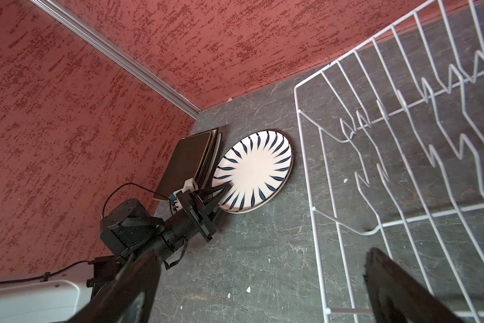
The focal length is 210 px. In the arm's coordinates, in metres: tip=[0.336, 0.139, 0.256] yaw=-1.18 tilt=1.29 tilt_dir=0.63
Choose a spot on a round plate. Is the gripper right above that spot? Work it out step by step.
Round plate: pixel (255, 165)
Where the gripper would land: (398, 311)
Offset right in the picture ≈ -0.192 m
Offset up in the picture ≈ 0.267 m
Picture right, in the arm's axes = (cos(yaw), sin(yaw)) = (cos(-1.18), sin(-1.18)) = (0.381, -0.925)
Picture up, in the arm's axes = (-sin(yaw), cos(yaw)) = (0.925, 0.381)
Move = offset right × picture right + offset up × picture up = -0.192 × (0.381, -0.925) + 0.267 × (0.925, 0.381) = (0.174, 0.279) m
Target = tip + move = (0.336, 0.139) + (0.174, 0.279) = (0.510, 0.418) m
Distance to move = √(0.174² + 0.279²) = 0.329 m
Lined up (within 0.02 m)? 0.329 ≥ 0.02, so no
